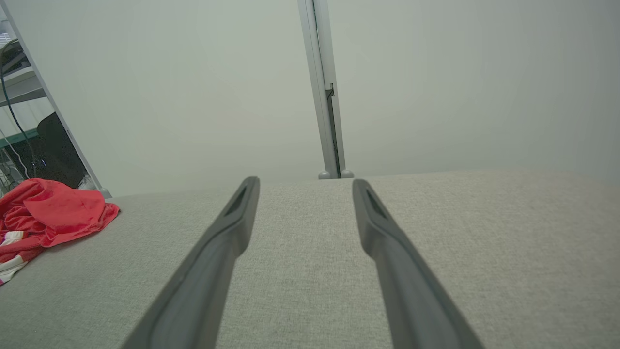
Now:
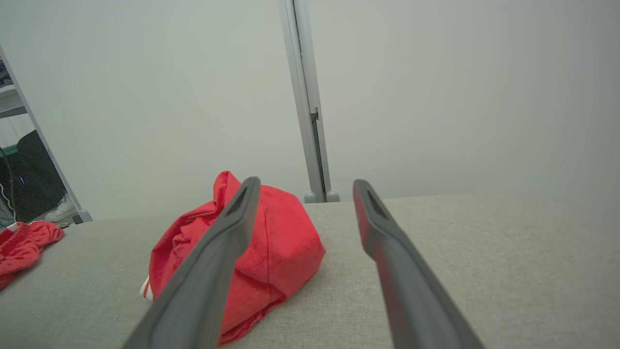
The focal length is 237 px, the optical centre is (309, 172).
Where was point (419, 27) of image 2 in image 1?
out of view
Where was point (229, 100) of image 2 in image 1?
[243, 77]
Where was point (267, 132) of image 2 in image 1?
[281, 109]
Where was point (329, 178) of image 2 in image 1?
[343, 156]
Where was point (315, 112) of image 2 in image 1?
[330, 88]
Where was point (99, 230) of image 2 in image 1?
[121, 205]
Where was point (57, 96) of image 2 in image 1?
[73, 76]
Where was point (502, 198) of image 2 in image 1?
[526, 173]
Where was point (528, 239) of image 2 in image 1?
[554, 211]
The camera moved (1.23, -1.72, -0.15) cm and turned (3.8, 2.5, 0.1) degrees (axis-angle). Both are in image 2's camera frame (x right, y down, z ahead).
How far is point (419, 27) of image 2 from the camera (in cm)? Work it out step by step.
Match in image 1: out of view, so can't triangulate
Depth ≈ 52.7 cm
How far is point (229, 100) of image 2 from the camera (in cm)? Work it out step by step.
Match in image 1: (243, 77)
Lens distortion: small
Corrected for the turn = (243, 77) rotated by (-3.8, -2.5, -0.1) degrees = (233, 94)
Disparity in y = 94 - 100 = -6 px, too small to triangulate
Depth ≈ 66.6 cm
